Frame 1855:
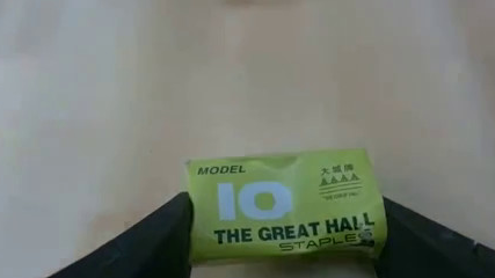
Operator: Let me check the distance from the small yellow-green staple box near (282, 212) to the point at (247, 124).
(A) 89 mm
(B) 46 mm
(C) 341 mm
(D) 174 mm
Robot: B
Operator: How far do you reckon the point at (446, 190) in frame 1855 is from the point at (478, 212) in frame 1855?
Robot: 10 mm
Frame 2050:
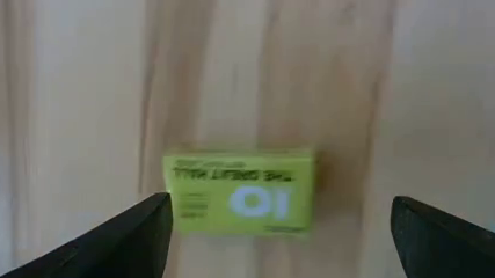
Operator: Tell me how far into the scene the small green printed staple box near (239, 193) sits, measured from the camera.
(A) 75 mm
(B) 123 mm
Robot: B
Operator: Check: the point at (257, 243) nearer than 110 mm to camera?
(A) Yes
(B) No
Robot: B
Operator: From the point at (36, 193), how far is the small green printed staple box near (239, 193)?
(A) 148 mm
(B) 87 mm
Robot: B
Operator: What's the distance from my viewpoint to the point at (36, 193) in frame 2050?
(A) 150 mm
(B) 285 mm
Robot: A
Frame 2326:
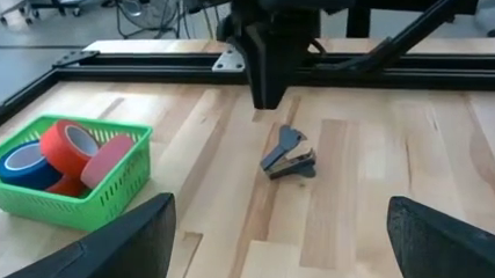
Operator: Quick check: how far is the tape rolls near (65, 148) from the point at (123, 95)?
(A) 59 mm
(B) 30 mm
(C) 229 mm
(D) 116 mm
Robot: C
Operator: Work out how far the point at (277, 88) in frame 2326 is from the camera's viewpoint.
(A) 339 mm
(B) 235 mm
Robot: A
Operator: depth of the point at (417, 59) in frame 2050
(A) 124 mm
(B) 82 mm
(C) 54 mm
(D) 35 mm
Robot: A
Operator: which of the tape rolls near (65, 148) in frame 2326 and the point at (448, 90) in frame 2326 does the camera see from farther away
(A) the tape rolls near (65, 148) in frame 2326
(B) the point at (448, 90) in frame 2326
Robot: B
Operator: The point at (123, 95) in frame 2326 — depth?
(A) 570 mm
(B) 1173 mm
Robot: A
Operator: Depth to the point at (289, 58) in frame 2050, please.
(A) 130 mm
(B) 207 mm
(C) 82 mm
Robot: A
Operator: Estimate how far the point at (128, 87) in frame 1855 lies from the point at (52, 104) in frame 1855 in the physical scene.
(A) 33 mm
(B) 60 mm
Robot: A
